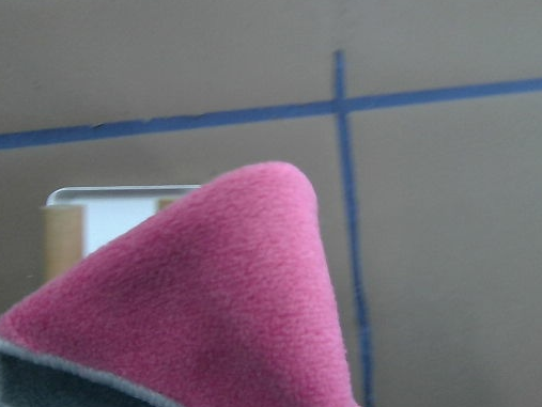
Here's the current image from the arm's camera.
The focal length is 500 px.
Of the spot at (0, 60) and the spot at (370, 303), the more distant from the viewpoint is the spot at (370, 303).
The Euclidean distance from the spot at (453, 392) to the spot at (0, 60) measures 39.4 centimetres.
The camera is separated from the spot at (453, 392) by 38.2 centimetres.
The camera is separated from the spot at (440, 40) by 36.1 centimetres.
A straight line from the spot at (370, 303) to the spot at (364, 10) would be 21.2 centimetres long.
